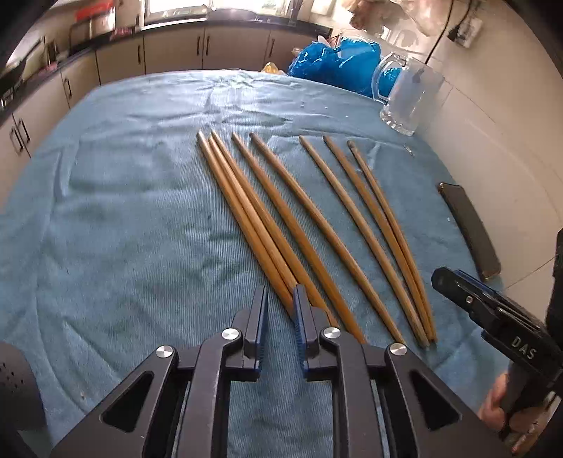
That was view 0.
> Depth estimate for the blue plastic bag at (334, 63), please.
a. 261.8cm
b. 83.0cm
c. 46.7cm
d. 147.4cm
c.
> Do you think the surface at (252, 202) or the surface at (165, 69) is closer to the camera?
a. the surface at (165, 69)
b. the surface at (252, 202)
b.
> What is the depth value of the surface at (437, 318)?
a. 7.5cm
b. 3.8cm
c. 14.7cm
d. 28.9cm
c.
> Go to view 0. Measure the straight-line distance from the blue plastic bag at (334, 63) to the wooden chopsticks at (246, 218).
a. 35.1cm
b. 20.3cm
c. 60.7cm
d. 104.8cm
c.
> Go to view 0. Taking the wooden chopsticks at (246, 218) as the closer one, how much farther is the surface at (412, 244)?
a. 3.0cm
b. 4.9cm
a.
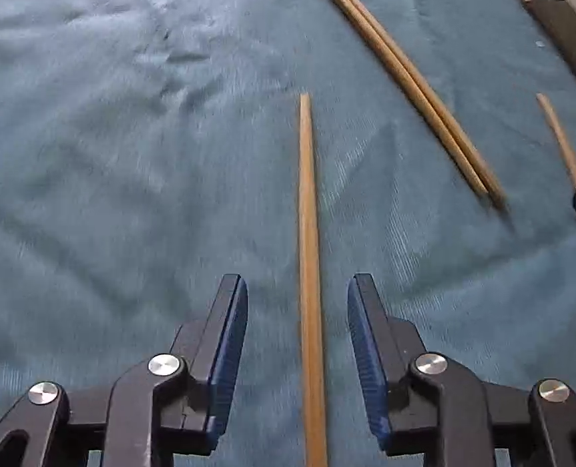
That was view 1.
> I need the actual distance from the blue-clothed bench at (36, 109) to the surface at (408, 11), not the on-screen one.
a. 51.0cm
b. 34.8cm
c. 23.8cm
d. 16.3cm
c.
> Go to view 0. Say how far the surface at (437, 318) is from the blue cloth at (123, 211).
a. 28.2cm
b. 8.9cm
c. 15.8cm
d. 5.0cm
a.
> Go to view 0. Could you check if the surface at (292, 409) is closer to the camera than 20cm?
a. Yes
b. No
a.
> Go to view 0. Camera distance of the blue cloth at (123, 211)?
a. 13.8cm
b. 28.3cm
a.
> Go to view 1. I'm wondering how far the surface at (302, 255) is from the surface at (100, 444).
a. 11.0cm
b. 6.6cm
a.
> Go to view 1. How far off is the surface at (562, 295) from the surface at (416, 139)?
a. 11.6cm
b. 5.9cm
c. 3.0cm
a.
